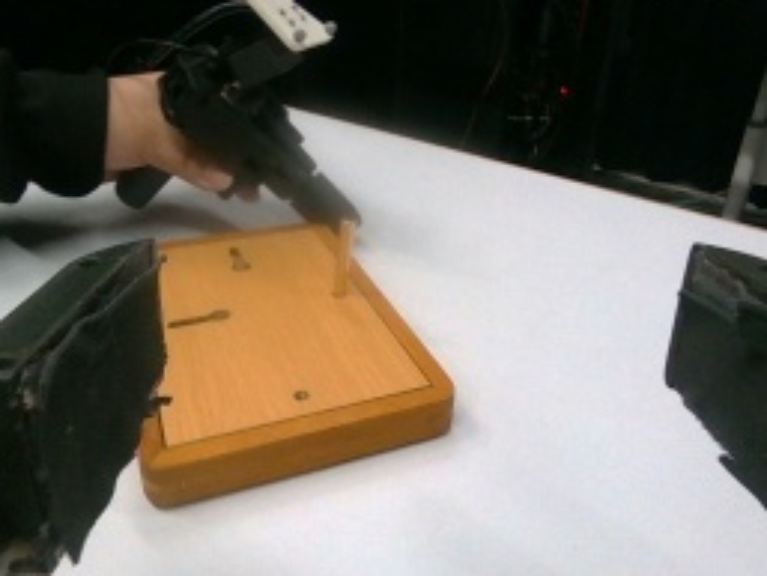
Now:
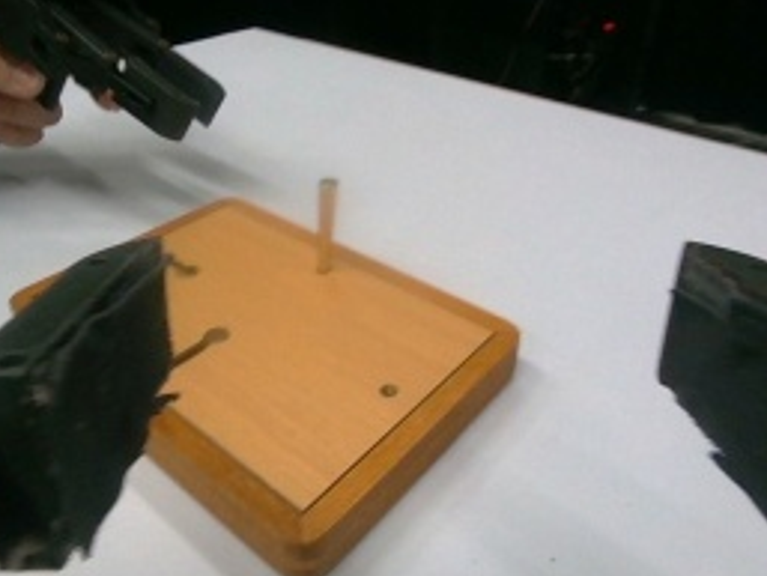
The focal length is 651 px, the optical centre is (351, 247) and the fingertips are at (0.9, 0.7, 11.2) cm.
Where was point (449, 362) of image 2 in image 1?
[367, 393]
